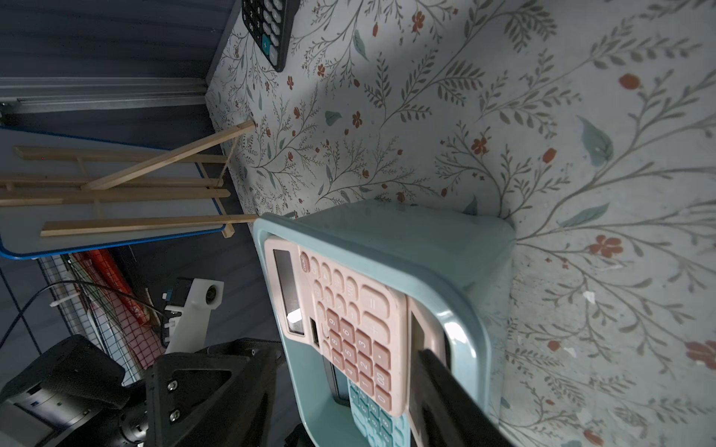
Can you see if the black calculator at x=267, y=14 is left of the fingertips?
Yes
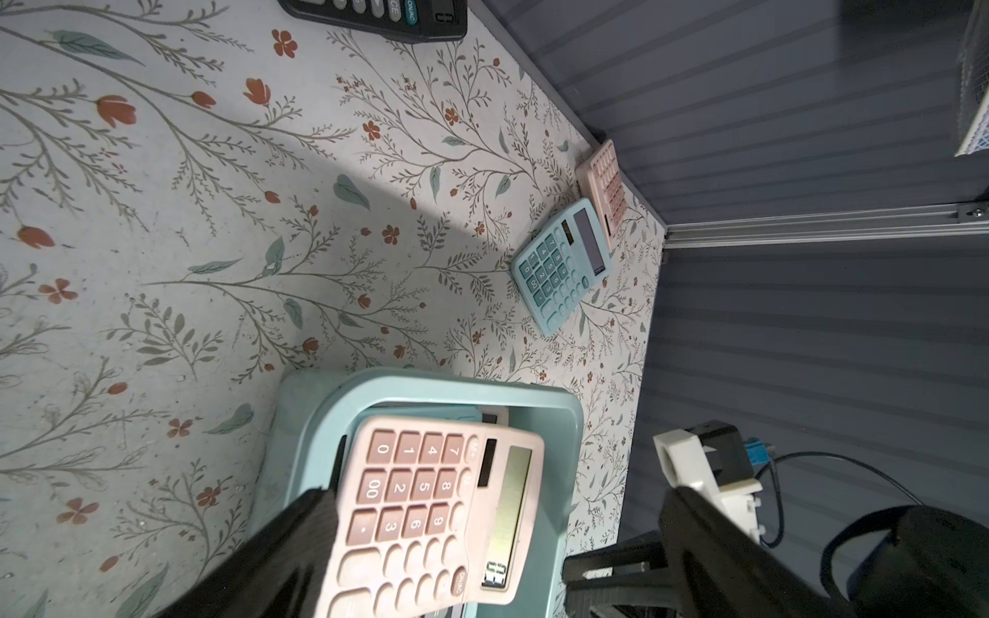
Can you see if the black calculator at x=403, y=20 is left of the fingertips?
Yes
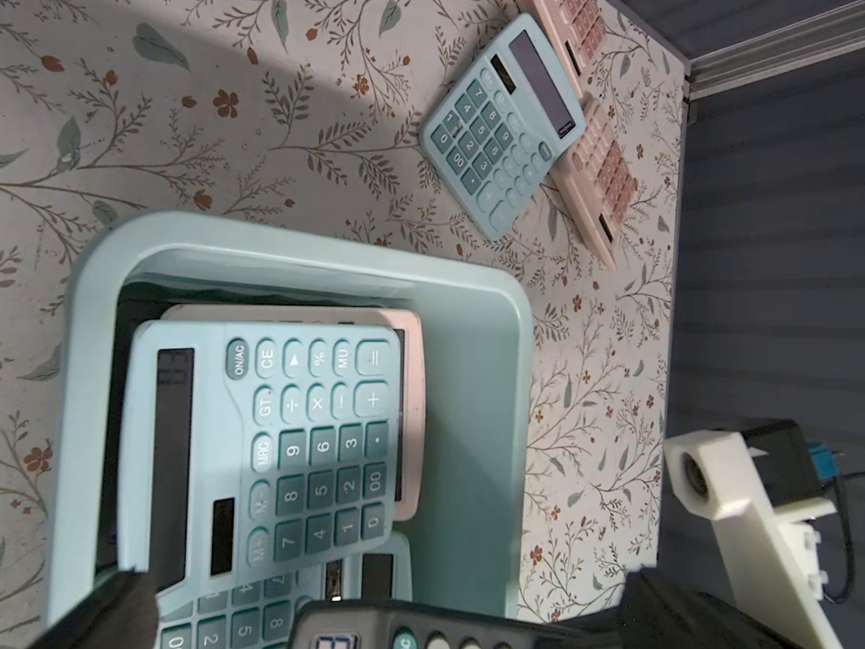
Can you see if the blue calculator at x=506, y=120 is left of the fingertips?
No
